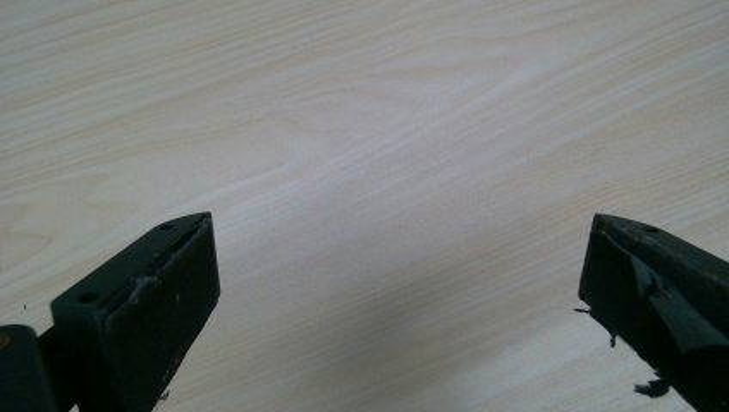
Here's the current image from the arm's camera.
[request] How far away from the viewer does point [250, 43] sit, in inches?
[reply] 8.1 in
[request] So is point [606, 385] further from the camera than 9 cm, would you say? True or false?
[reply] true
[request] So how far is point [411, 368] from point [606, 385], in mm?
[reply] 74 mm
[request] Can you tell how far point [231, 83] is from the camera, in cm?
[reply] 19.6 cm
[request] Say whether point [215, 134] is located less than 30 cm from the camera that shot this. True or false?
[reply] true
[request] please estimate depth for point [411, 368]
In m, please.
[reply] 0.146 m
